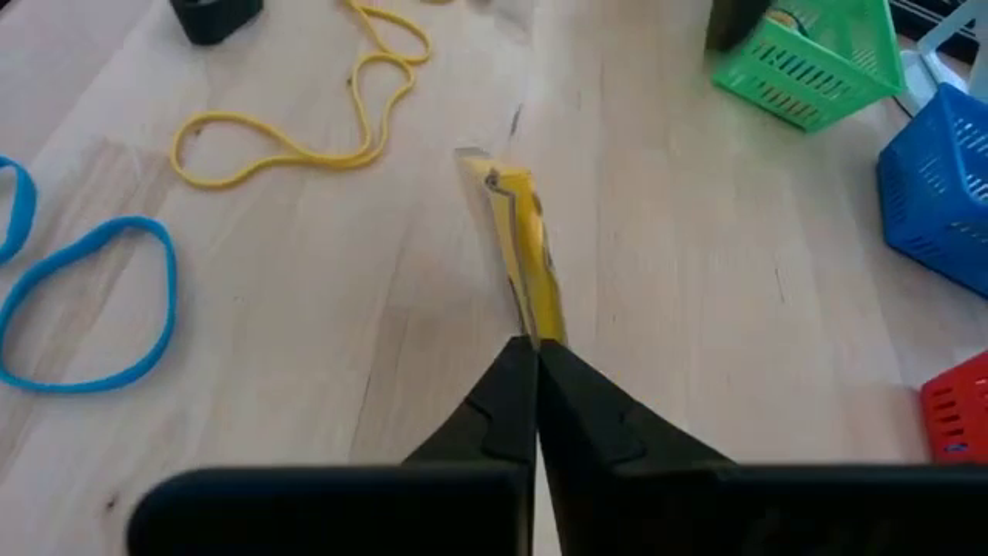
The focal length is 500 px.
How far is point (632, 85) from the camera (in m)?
0.322
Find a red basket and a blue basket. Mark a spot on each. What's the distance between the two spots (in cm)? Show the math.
Red basket: pixel (954, 393), depth ≈ 25.2 cm
Blue basket: pixel (934, 156), depth ≈ 31.0 cm
Difference in the image plane ≈ 13.9 cm
Depth difference = 31.0 - 25.2 = 5.8 cm
Straight-line distance = sqrt(difference in the image plane^2 + depth difference^2) = sqrt(13.9^2 + 5.8^2) = 15.1 cm
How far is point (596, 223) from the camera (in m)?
0.260
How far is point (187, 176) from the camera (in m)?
0.203
